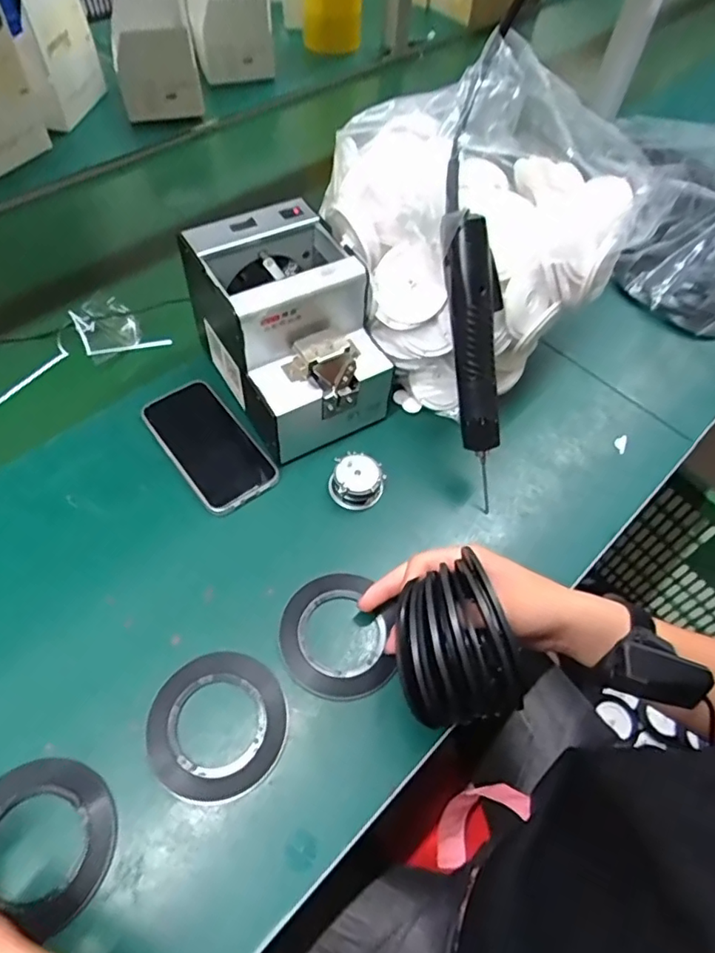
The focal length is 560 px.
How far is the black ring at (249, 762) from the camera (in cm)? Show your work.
Edge pixels: (215, 652), (215, 804)
Actual span across the view ≈ 11.2 cm
Apparent span = 804 - 652 = 152 px
Depth = focal length * actual span / apparent span = 560 * 11.2 / 152 = 41.3 cm
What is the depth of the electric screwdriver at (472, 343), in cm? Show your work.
Edge pixels: (459, 215), (488, 513)
Actual span across the view ≈ 26.4 cm
Apparent span = sqrt((488 - 459)^2 + (513 - 215)^2) = 299 px
Depth = focal length * actual span / apparent span = 560 * 26.4 / 299 = 49.4 cm
